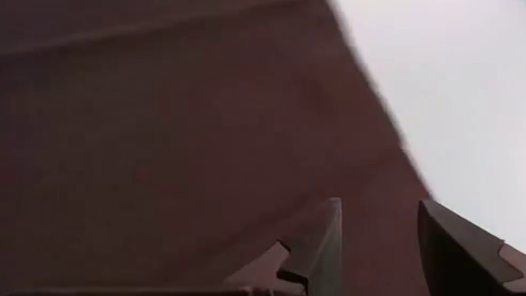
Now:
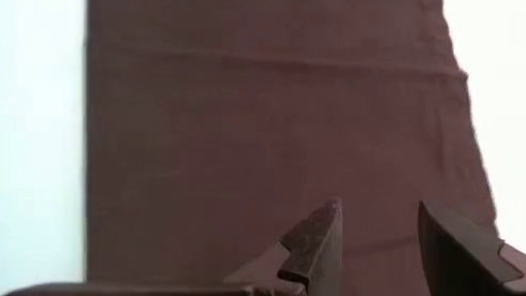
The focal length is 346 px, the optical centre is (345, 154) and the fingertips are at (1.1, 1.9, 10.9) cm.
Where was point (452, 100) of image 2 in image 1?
[324, 23]
